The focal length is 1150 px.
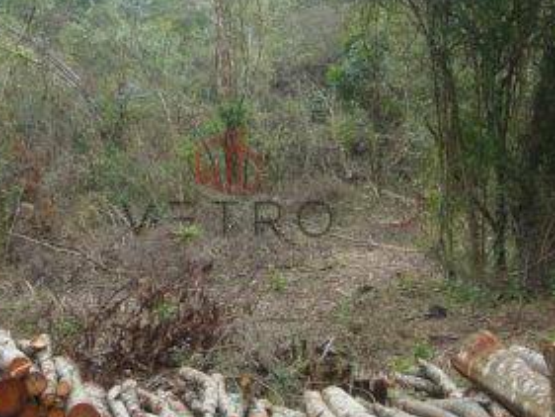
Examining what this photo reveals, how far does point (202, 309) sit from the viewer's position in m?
9.12

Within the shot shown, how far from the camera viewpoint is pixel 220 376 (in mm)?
7552

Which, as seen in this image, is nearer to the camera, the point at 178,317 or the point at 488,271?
the point at 178,317

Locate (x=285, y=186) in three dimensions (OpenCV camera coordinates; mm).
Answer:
(135, -393, 20730)

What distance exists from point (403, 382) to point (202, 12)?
20261 mm

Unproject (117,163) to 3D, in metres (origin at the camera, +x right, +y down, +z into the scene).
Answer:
(-2.65, -0.75, 18.93)

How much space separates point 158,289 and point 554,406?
4600 mm

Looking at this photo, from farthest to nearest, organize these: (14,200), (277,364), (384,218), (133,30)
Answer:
1. (133,30)
2. (384,218)
3. (14,200)
4. (277,364)

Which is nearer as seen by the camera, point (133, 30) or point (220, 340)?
point (220, 340)

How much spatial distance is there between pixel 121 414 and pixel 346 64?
1276cm

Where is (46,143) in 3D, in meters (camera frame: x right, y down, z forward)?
(-3.67, -1.03, 18.03)

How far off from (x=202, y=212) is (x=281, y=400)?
10204 millimetres

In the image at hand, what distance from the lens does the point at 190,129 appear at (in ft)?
68.4

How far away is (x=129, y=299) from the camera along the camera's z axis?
9.30 meters

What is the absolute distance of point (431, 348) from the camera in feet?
34.0

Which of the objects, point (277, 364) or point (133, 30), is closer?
point (277, 364)

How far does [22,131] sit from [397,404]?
463 inches

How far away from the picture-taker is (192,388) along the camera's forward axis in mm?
7707

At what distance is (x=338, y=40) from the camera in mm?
24598

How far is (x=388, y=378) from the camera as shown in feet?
26.8

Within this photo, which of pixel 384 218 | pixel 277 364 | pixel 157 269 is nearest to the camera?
pixel 277 364

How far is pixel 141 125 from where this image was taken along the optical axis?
20.5 metres

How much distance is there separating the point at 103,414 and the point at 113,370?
2122 millimetres
